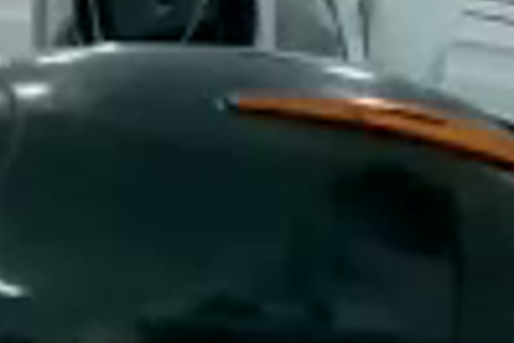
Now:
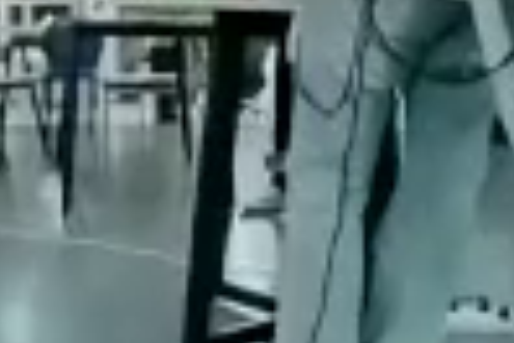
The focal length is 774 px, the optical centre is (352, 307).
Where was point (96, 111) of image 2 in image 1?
hidden
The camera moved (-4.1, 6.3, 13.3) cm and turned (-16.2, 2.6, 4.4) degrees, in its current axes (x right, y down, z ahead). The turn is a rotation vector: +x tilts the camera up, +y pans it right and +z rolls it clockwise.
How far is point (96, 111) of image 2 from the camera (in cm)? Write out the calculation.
In image 1: hidden, so can't triangulate
Depth by eye ≈ 493.9 cm
